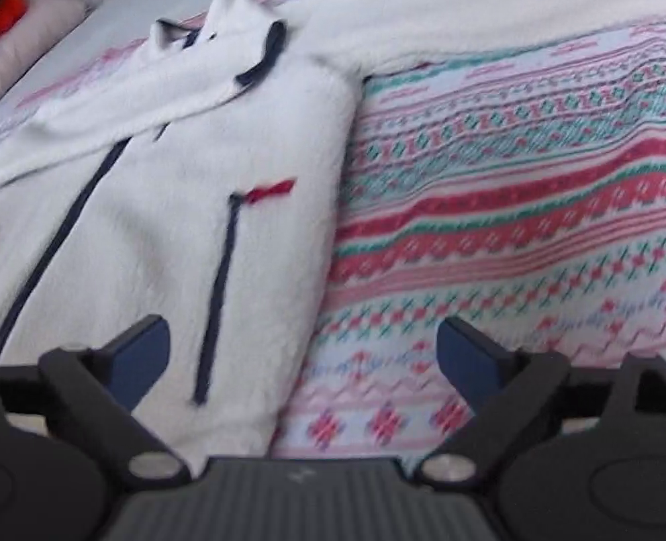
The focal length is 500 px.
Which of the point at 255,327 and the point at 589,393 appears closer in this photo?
the point at 589,393

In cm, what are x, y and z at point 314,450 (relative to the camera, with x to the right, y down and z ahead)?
(-0.7, 7.9, 21.0)

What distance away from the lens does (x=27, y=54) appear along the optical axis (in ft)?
3.857

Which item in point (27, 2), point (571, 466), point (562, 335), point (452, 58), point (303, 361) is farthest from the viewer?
point (27, 2)

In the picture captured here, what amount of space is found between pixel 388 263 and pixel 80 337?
0.202m

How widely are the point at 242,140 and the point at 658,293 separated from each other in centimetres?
30.8

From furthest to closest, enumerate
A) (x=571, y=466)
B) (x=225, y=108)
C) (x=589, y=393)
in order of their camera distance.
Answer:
1. (x=225, y=108)
2. (x=589, y=393)
3. (x=571, y=466)

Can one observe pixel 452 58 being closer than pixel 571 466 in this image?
No

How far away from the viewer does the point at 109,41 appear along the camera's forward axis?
94.8cm

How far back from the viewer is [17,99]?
97.8 centimetres

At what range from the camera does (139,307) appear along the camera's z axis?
29.3cm

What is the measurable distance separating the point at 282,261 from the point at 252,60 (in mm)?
283

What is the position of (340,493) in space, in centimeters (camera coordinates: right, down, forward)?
(0.1, 2.7, 5.6)

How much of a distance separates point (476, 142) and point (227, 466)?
27.7 cm

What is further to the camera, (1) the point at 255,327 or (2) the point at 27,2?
(2) the point at 27,2

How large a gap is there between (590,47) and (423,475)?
0.361 m

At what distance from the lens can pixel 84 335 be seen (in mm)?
294

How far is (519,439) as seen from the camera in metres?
0.069

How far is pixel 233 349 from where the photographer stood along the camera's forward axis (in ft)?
0.806

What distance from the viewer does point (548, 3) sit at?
35.4 cm

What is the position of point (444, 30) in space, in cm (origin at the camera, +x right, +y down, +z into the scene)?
(9.9, -20.1, 38.3)

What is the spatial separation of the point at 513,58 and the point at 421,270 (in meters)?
0.205

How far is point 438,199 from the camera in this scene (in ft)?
0.914
